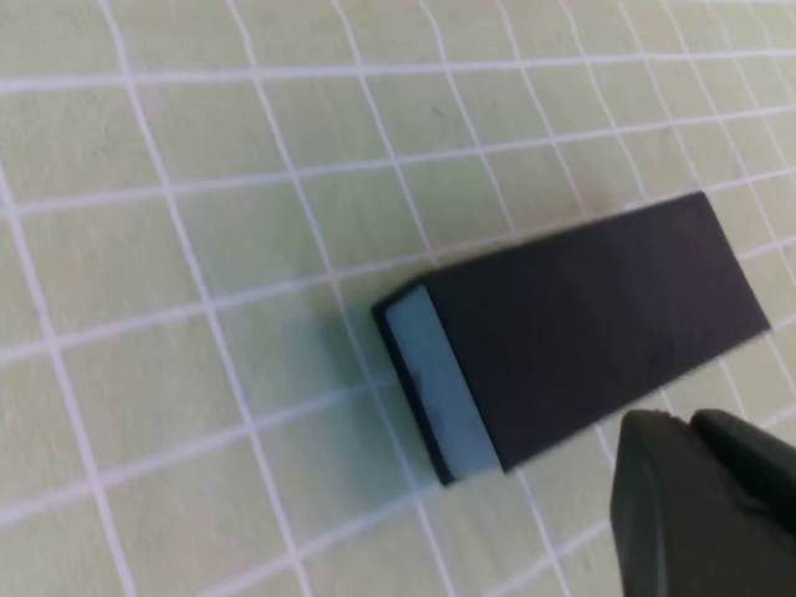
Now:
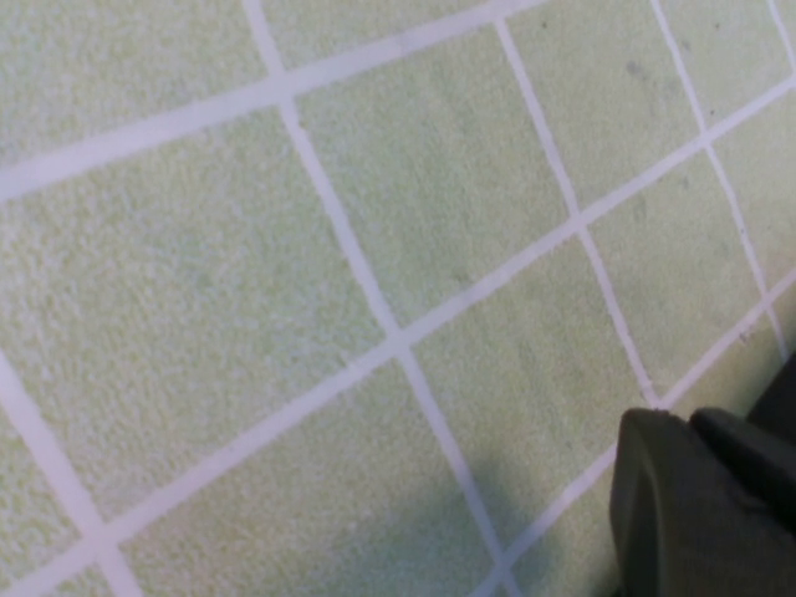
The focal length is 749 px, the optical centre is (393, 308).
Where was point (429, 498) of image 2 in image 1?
[298, 237]
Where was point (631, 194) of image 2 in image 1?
[428, 162]
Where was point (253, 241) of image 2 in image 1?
[238, 125]
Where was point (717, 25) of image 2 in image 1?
[496, 106]
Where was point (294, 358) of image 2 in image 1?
[247, 167]
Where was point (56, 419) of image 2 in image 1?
[160, 155]
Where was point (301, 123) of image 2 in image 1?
[264, 93]
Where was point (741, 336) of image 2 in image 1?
[494, 244]
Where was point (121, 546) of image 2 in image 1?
[173, 199]
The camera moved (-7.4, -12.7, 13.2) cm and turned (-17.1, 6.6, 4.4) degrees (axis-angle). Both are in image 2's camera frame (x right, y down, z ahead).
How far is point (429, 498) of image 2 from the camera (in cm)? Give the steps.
Same point in image 1: (298, 237)
Lens distortion: small
Without the rotation = (298, 237) rotated by (17.1, -6.6, -4.4) degrees = (182, 5)
Parallax in y = 5 - 498 = -493 px
Pixels from centre = 5 - 308 = -303 px
Depth = (focal length × move down - pixels from centre × move ahead) / parallax = (749 × (-12.7) - (-303) × 13.2) / (-493) = (-9512.3 - (-3999.6)) / (-493) = -5512.7 / (-493) = 11.2 cm
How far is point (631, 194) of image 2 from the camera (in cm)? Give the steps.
Same point in image 1: (428, 162)
Lens distortion: small
Without the rotation = (428, 162) rotated by (17.1, -6.6, -4.4) degrees = (318, -92)
Parallax in x = 318 - 631 = -313 px
Pixels from centre = 318 - 393 = -75 px
Depth = (focal length × move right - pixels from centre × move ahead) / parallax = (749 × (-7.4) - (-75) × 13.2) / (-313) = (-5542.6 - (-990)) / (-313) = -4552.6 / (-313) = 14.5 cm
